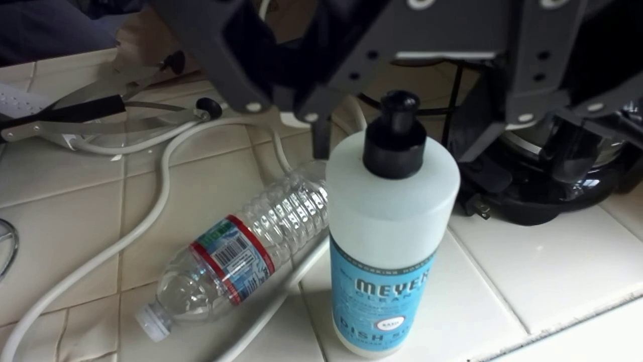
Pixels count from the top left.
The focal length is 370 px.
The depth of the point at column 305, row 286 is 25 centimetres.
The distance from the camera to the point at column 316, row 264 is 26 centimetres.
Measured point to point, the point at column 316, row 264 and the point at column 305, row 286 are 2 centimetres apart.
